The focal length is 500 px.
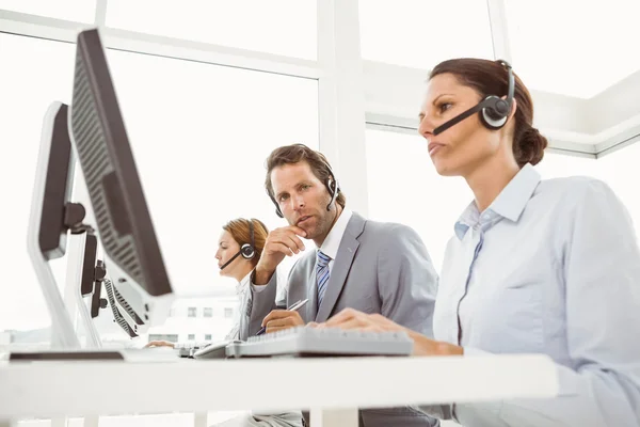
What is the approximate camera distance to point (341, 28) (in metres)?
3.12

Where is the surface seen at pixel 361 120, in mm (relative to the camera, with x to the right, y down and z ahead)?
(246, -559, 2979)

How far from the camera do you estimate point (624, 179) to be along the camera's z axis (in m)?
3.53

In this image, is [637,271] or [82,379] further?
[637,271]

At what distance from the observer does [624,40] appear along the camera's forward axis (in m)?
3.39

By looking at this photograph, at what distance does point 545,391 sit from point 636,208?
11.8ft

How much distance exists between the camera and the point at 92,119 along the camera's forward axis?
1.79 ft

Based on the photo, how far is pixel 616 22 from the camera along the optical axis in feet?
11.3

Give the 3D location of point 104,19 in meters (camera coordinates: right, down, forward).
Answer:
(-1.16, -1.04, 2.68)

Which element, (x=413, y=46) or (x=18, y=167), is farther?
(x=413, y=46)

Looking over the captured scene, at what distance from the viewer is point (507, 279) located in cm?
96

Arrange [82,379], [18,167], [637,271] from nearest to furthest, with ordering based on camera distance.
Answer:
[82,379] → [637,271] → [18,167]

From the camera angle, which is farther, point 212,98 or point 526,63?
point 526,63

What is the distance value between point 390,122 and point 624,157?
5.74 ft

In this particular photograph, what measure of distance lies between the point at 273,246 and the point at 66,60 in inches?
68.4

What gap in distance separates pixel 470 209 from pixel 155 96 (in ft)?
6.74

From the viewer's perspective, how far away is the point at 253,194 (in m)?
2.77

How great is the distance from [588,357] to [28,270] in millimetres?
2332

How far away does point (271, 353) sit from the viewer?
2.00 feet

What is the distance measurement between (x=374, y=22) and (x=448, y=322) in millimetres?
2611

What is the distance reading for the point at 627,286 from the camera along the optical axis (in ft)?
2.61

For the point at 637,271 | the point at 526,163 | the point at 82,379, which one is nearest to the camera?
the point at 82,379

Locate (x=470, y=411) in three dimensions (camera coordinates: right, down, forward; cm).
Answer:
(28, 37, 92)
